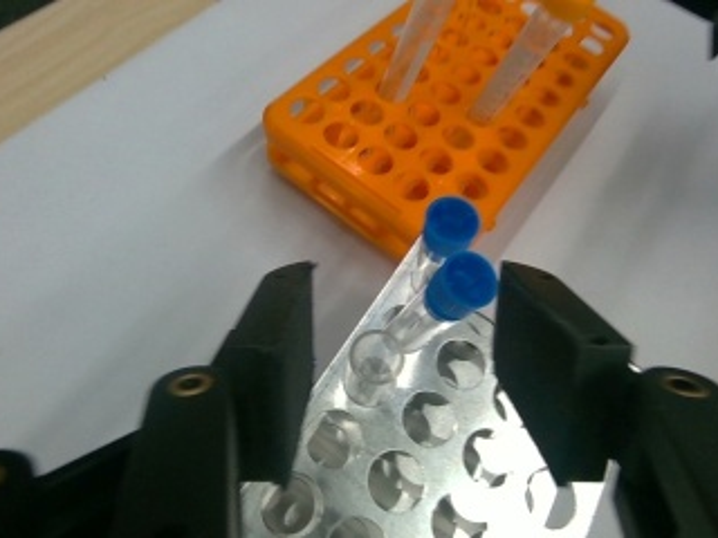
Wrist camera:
### Is the orange plastic rack seen at (x=425, y=124) nearer than 200 mm to the camera or not? Write 1 for yes and 0 for no.
0

### Distance from the spot at pixel (x=692, y=43) to the spot at pixel (x=137, y=88)?
443 mm

### I need to know if the spot at pixel (x=216, y=424) is closer than 100 mm to the camera. Write 1 for yes and 0 for no.
1

### What is the depth value of the perforated steel rack seen at (x=413, y=449)?
158 mm

